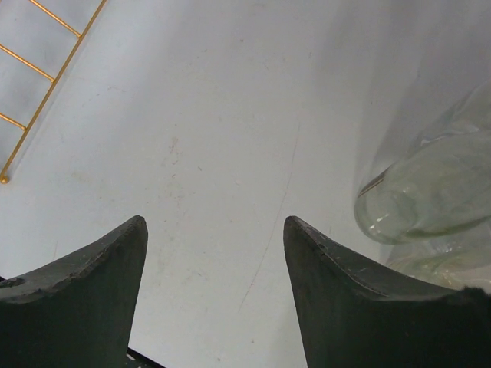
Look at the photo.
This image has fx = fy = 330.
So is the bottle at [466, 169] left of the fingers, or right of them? Right
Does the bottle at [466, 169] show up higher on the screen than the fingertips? Yes
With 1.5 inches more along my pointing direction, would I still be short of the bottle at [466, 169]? Yes
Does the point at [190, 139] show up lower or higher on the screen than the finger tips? Higher
